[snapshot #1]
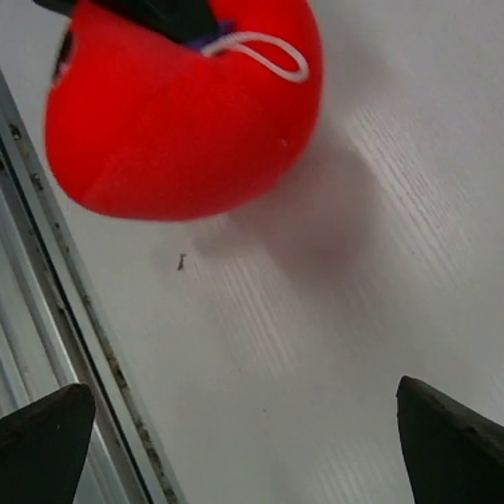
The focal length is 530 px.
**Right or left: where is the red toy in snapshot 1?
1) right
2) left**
2) left

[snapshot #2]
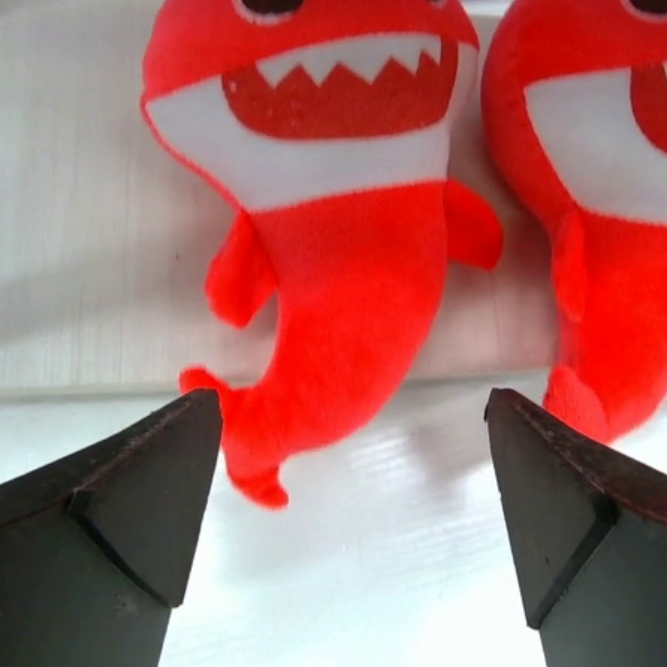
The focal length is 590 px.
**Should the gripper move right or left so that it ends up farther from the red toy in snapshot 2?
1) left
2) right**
1) left

